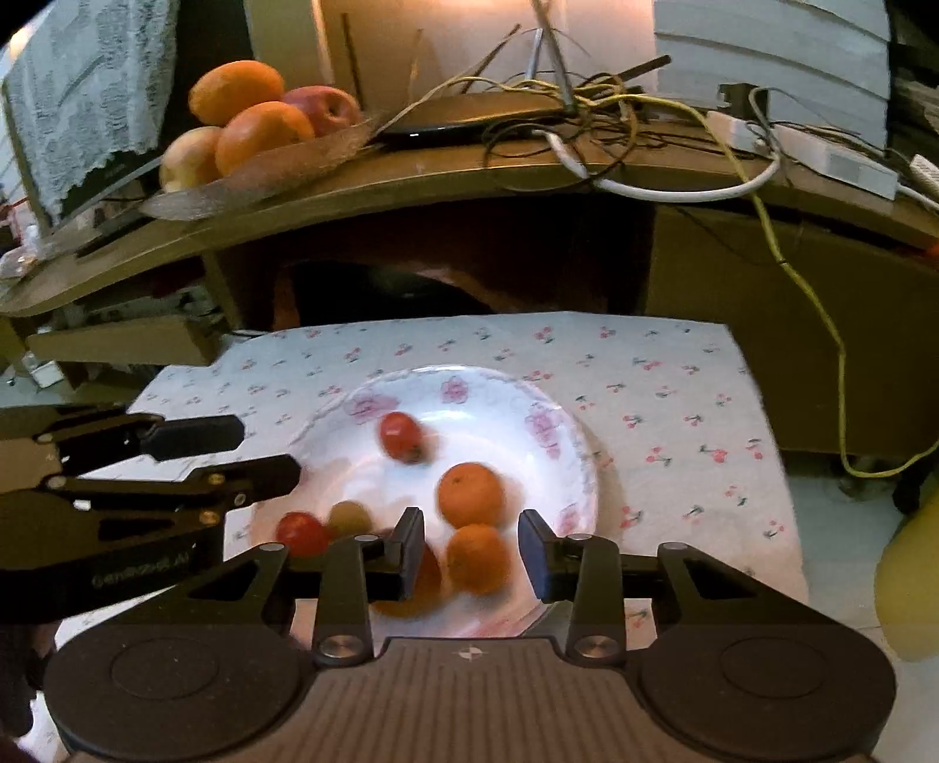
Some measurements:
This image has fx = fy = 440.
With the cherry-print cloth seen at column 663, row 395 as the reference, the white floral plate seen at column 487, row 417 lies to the left in the picture.
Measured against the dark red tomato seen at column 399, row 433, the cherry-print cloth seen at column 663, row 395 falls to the right in the image.
